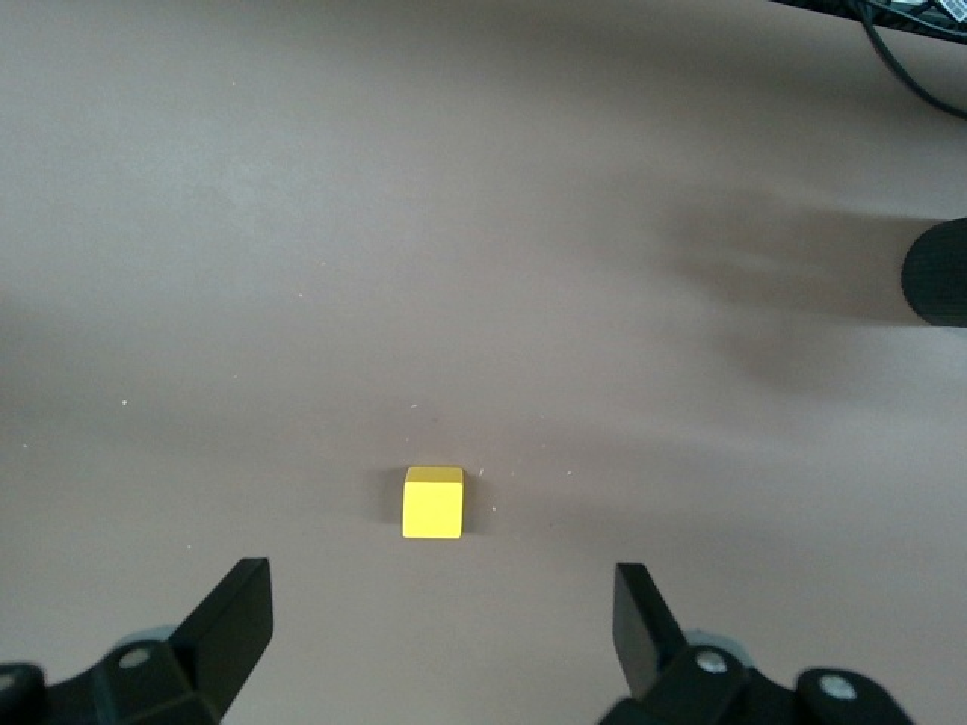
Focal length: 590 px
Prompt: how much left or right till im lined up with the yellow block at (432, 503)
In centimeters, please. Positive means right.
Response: -3.2

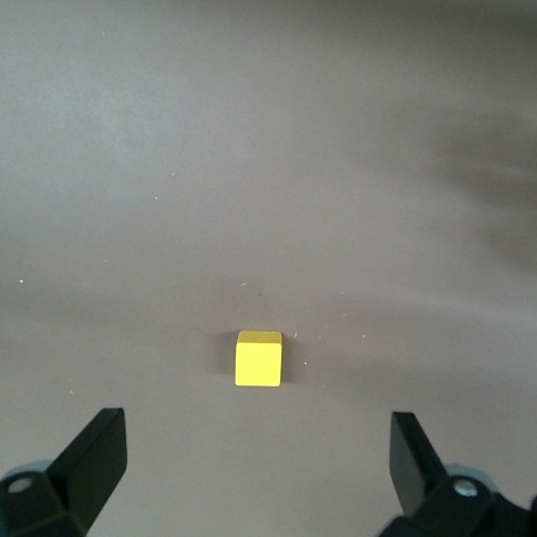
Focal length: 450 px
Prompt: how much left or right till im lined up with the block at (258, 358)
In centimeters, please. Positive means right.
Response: -2.3

